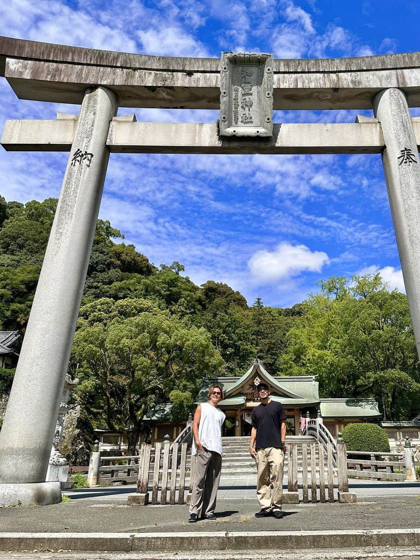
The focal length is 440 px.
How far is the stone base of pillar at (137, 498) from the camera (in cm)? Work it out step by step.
Opposite edges: (127, 499), (148, 499)
Actual size ≈ 29.1 cm
Size in pixels = 148 − 127 = 21 px
Depth = focal length × actual size ÷ size in pixels = 440 × 29.1 ÷ 21 = 609.7 cm
